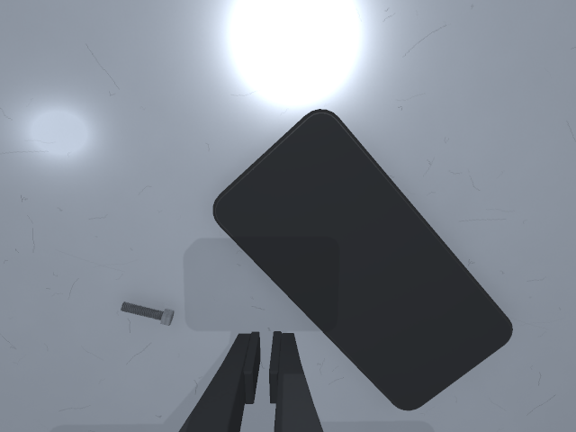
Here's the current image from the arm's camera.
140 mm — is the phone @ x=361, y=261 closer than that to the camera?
no
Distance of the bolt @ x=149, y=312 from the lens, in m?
0.202 m
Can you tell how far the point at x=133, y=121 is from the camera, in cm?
18.6 cm
